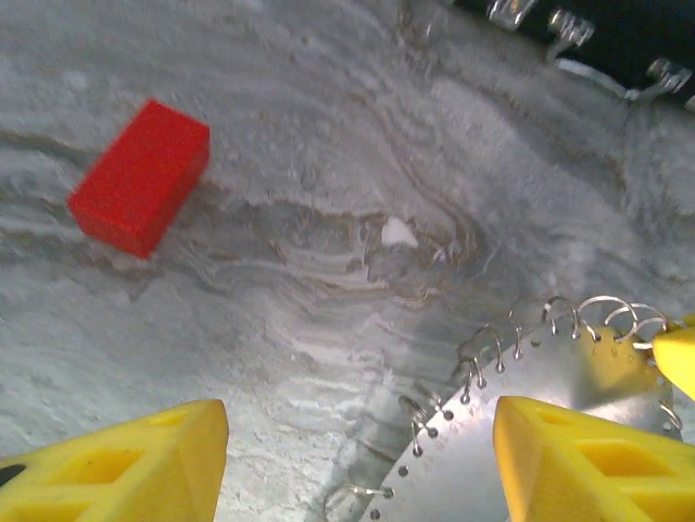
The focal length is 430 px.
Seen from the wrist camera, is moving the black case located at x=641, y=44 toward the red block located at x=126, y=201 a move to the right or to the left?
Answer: left
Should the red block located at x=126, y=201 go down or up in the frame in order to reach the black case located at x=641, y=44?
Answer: up
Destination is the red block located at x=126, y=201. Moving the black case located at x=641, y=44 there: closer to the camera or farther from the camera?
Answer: closer
